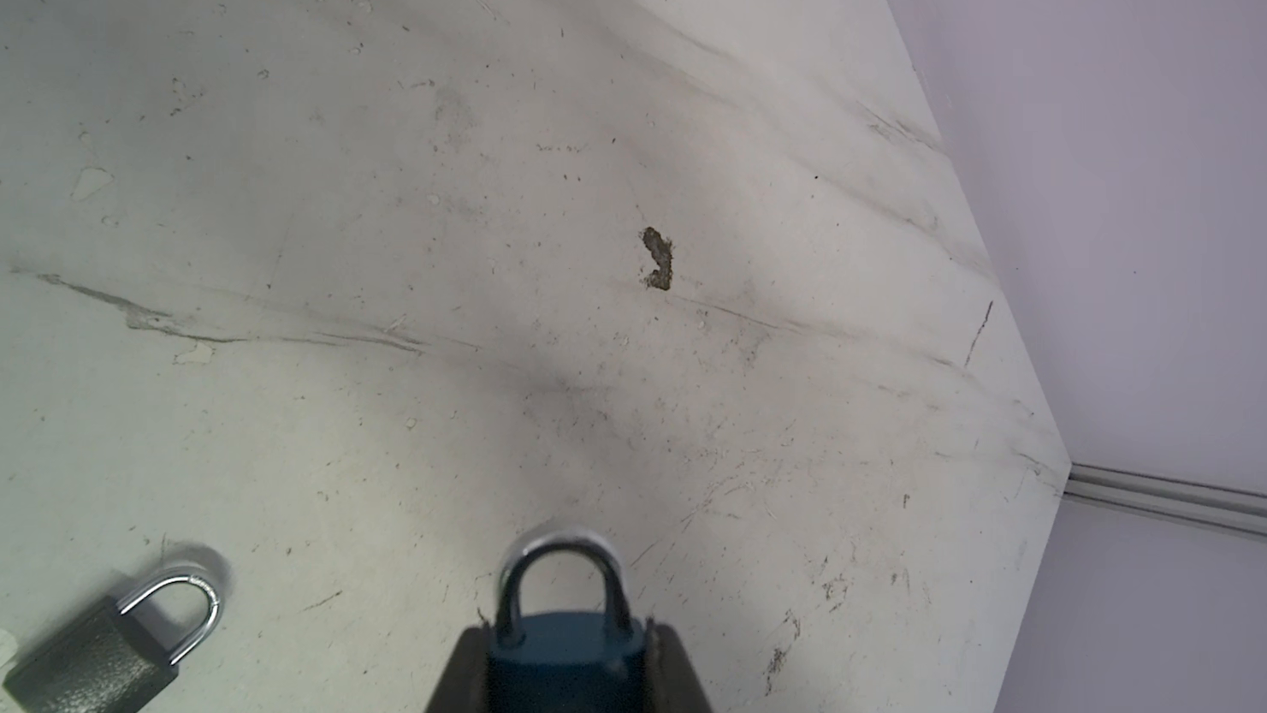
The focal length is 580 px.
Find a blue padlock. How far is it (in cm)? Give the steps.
Pixel: (565, 658)
Endpoints: (490, 661), (643, 664)
Span in pixels = sqrt((643 - 490)**2 + (664 - 661)**2) = 153 px
Physical span ~ 2.2 cm
Depth = focal length * physical span / span in pixels = 580 * 2.2 / 153 = 8.3 cm
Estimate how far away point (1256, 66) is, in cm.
33.8
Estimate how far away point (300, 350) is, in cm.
20.7
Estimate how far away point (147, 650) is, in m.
0.178
